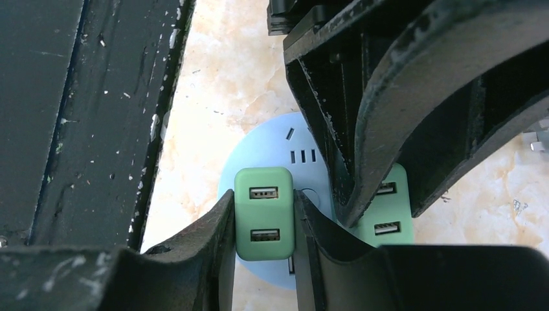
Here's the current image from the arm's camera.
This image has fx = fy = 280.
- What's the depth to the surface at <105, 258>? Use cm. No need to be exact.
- 4 centimetres
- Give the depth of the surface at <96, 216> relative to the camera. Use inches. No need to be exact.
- 7 inches
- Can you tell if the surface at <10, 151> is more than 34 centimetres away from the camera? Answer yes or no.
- no
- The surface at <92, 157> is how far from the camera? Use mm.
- 186 millimetres
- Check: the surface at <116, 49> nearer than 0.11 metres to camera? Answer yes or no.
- no
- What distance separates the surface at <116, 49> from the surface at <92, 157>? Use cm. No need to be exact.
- 8 centimetres
